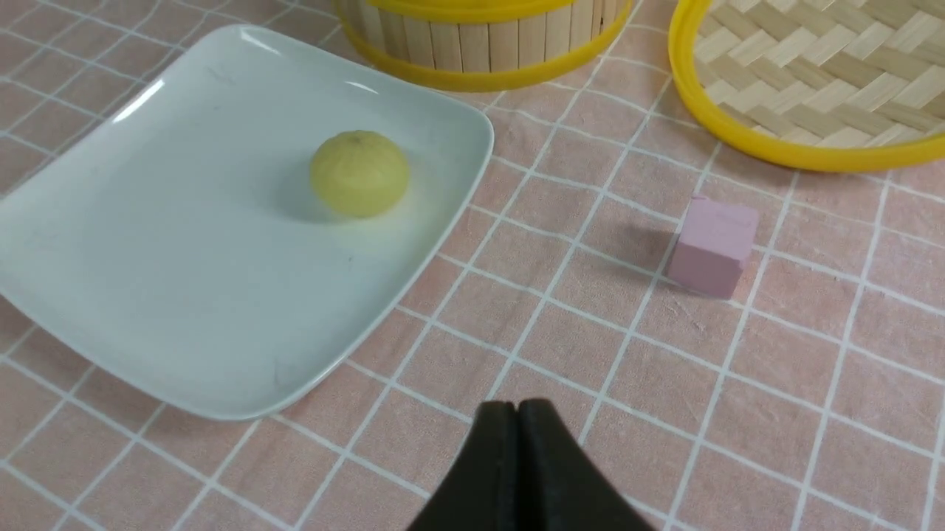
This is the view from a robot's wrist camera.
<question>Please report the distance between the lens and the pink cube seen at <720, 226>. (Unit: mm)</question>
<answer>337 millimeters.</answer>
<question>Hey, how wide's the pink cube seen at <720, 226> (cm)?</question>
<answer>Around 3.4 centimeters across.</answer>
